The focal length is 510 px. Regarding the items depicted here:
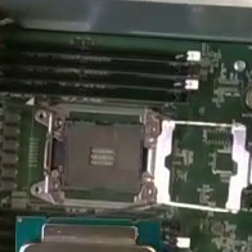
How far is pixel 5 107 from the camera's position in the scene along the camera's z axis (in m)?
0.372

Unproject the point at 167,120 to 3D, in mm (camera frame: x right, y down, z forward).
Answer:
(29, -4, 384)

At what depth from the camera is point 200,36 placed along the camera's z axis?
377 millimetres

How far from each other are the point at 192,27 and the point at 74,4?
8.9 centimetres

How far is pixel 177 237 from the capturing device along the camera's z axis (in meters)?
0.378

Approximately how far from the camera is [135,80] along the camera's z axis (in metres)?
0.383

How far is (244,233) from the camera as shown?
0.401 meters

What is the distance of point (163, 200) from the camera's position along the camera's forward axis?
38.0 cm

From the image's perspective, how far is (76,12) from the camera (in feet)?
1.051

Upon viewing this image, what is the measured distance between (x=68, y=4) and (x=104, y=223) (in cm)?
16.5

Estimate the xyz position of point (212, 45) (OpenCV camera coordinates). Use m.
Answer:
(0.063, -0.060, 0.395)

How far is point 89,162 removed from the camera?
38.0 centimetres

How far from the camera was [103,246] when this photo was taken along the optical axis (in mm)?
158

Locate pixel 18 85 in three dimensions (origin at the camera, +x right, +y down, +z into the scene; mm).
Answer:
(-80, -30, 372)
